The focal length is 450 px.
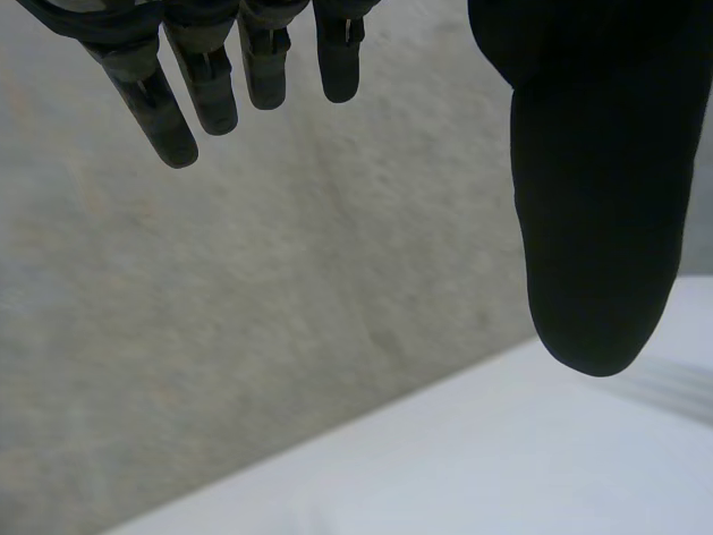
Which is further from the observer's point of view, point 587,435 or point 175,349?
point 175,349

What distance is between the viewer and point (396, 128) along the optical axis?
2.379 feet

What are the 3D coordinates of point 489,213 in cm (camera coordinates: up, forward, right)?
(9.4, 77.5, 23.1)

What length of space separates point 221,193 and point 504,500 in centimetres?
53.5

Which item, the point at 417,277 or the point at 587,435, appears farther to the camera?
the point at 417,277

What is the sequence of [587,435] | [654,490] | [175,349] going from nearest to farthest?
[654,490] → [587,435] → [175,349]

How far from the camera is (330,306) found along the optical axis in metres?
0.697

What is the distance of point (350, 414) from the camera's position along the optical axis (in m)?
0.707

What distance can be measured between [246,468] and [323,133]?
52.3 centimetres

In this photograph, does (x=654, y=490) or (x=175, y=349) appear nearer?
(x=654, y=490)

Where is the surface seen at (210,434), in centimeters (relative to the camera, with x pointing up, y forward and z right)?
(-24.6, 64.8, -21.5)

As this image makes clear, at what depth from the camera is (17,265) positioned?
57.7 cm

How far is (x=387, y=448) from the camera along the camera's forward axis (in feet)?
2.020

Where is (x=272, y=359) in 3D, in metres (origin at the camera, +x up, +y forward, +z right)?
(-0.140, 0.672, -0.127)

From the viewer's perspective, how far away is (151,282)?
623 mm

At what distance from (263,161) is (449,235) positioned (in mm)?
326

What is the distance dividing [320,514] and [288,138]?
0.516 metres

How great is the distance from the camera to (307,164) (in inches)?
26.97

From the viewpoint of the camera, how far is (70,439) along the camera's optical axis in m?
0.596

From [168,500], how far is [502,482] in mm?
465

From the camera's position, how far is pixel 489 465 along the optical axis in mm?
525

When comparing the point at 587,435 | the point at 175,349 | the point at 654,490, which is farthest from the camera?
the point at 175,349

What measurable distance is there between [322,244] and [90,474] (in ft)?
1.503
